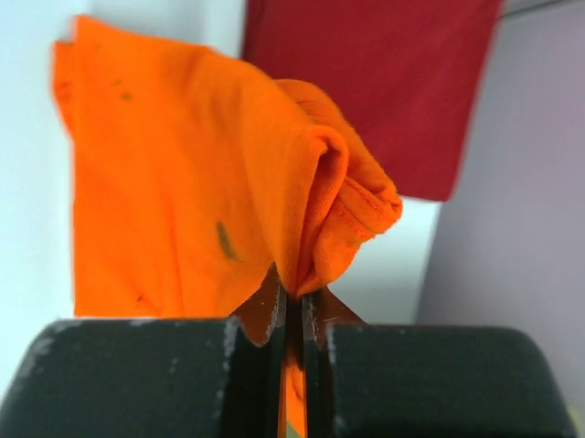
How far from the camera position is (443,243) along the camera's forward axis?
0.45m

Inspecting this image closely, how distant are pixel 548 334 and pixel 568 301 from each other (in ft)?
0.13

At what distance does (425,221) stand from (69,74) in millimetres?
401

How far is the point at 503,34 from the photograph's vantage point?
370 mm

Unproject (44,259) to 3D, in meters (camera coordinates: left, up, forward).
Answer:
(0.197, -0.033, 0.278)

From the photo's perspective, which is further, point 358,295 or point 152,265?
point 358,295

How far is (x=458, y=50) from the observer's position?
1.246 feet

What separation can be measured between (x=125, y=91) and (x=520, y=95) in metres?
0.37

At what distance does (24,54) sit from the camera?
9.62 inches

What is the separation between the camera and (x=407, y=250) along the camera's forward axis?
45.5cm

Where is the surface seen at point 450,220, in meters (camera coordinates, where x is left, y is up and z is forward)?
(-0.194, -0.003, 0.439)

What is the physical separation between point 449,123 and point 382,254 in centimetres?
17.0

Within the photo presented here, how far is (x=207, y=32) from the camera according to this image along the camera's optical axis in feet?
0.96

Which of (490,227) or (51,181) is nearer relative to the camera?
(51,181)

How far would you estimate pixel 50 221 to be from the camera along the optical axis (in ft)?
0.90

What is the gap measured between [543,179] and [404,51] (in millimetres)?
186

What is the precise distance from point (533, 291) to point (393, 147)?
0.667 ft

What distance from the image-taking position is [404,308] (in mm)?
481

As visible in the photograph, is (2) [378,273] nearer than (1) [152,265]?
No

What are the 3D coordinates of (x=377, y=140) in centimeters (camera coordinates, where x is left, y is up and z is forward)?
(-8.6, 8.1, 36.8)

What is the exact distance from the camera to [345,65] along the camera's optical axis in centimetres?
33.1
